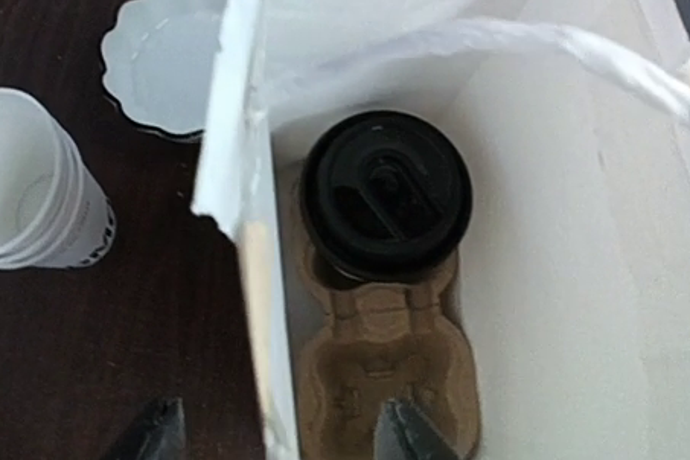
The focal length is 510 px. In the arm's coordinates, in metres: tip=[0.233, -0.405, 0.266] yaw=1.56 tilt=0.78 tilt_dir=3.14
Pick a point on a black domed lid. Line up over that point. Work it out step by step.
Black domed lid: pixel (386, 180)
Where the gripper would land: (281, 368)
Error right in the image: about 0.051 m
Error up in the image: about 0.094 m
Image right, in the arm's axes = (cos(yaw), sin(yaw)) = (cos(1.56), sin(1.56)) = (0.011, 1.000)
Image up, in the arm's axes = (-sin(yaw), cos(yaw)) = (-1.000, 0.011)
Move = error right * image right + error up * image up = 0.051 * (0.011, 1.000) + 0.094 * (-1.000, 0.011) = (-0.093, 0.052) m
Goal = tip + move = (0.233, -0.405) + (-0.093, 0.052) = (0.140, -0.353) m
Length of the move = sqrt((-0.093)^2 + 0.052^2) = 0.107 m
Lined up before moving (within 0.02 m)? 0.107 >= 0.02, so no
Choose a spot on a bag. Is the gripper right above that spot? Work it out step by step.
Bag: pixel (338, 14)
Where the gripper would land: (281, 368)
Error right in the image: about 0.022 m
Error up in the image: about 0.134 m
Image right, in the arm's axes = (cos(yaw), sin(yaw)) = (cos(1.56), sin(1.56)) = (0.011, 1.000)
Image up, in the arm's axes = (-sin(yaw), cos(yaw)) = (-1.000, 0.011)
Move = error right * image right + error up * image up = 0.022 * (0.011, 1.000) + 0.134 * (-1.000, 0.011) = (-0.134, 0.023) m
Goal = tip + move = (0.233, -0.405) + (-0.134, 0.023) = (0.099, -0.382) m
Length of the move = sqrt((-0.134)^2 + 0.023^2) = 0.136 m
Lined up (within 0.02 m)? 0.136 >= 0.02, so no
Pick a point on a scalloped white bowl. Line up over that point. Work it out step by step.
Scalloped white bowl: pixel (159, 51)
Where the gripper would land: (281, 368)
Error right in the image: about -0.098 m
Error up in the image: about 0.234 m
Image right, in the arm's axes = (cos(yaw), sin(yaw)) = (cos(1.56), sin(1.56)) = (0.011, 1.000)
Image up, in the arm's axes = (-sin(yaw), cos(yaw)) = (-1.000, 0.011)
Move = error right * image right + error up * image up = -0.098 * (0.011, 1.000) + 0.234 * (-1.000, 0.011) = (-0.235, -0.095) m
Goal = tip + move = (0.233, -0.405) + (-0.235, -0.095) = (-0.002, -0.500) m
Length of the move = sqrt((-0.235)^2 + (-0.095)^2) = 0.253 m
Lined up before moving (within 0.02 m)? 0.253 >= 0.02, so no
